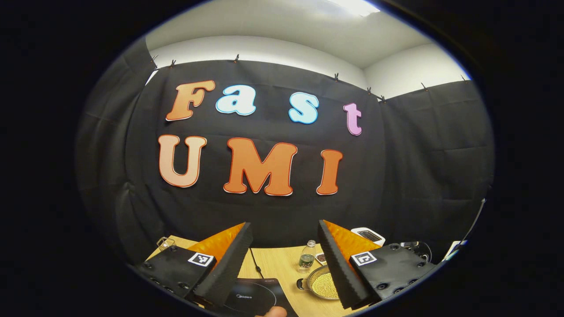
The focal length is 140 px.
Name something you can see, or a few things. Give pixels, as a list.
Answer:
- pot (309, 282)
- cooktop (256, 296)

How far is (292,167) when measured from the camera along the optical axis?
72.6 cm

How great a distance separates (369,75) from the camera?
1.82 metres

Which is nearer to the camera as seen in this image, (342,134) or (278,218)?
(278,218)

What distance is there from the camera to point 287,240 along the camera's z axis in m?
0.71

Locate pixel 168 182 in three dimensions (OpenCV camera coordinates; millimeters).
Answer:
(-611, 138, 569)

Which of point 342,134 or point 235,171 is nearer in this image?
point 235,171

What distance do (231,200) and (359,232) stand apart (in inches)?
26.88

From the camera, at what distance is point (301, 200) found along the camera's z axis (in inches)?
28.66

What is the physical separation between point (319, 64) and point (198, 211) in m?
2.52

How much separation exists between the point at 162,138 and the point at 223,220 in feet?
2.03

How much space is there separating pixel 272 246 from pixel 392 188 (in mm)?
986

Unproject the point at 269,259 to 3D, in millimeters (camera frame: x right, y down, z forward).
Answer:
(-57, 562, 528)

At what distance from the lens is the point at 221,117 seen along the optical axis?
663 mm

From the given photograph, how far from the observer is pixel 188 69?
0.63 m

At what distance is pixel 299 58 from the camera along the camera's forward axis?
1592 millimetres

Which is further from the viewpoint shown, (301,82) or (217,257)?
(301,82)

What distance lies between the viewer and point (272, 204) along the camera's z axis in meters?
0.69
